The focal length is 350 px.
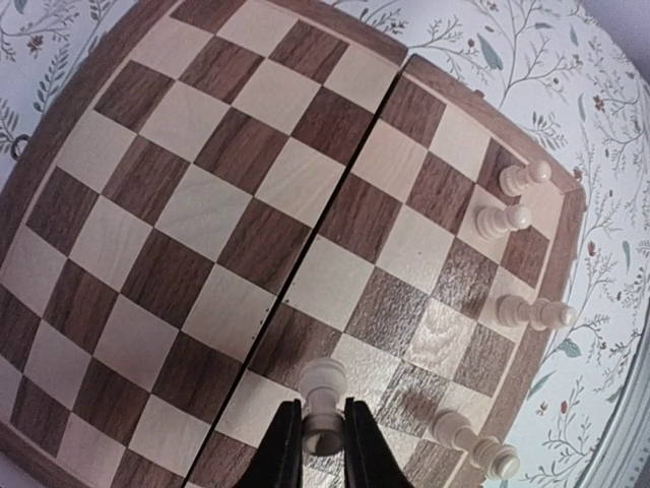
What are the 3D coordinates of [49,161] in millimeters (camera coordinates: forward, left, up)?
(122, 125, 35)

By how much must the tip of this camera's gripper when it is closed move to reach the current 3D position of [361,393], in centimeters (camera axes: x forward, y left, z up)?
(4.3, -1.6, -1.4)

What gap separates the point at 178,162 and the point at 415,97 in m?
0.115

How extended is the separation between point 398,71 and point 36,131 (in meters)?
0.183

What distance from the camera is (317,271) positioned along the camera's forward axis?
0.138m

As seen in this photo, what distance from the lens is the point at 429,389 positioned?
143 mm

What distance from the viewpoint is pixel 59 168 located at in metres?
0.122

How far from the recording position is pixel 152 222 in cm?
12.9

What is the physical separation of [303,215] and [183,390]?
87mm

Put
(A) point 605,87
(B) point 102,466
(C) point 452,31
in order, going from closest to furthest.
1. (B) point 102,466
2. (C) point 452,31
3. (A) point 605,87

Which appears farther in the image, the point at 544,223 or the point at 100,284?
the point at 544,223

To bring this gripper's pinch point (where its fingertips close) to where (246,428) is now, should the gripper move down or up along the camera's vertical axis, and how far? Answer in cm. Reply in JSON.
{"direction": "down", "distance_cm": 2.6}

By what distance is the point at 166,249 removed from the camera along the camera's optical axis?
0.128m

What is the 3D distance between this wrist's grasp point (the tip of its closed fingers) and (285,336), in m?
0.044

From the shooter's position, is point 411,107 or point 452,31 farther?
point 452,31

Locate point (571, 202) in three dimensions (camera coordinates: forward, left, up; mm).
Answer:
(173, -152, 22)

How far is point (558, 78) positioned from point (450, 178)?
0.596ft

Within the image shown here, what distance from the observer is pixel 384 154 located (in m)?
0.150

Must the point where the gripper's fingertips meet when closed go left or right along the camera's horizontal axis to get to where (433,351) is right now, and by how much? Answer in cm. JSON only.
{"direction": "right", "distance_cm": 4.9}

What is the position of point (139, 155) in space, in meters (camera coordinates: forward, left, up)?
(0.130, 0.078, 0.036)

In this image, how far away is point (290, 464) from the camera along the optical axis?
0.223ft

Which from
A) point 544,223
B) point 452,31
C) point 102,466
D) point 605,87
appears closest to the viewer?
point 102,466

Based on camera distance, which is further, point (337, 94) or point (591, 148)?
point (591, 148)

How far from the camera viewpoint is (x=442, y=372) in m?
0.145

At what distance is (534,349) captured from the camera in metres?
0.157

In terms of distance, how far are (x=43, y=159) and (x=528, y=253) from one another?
24.6cm

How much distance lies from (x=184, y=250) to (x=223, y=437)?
7.9 cm
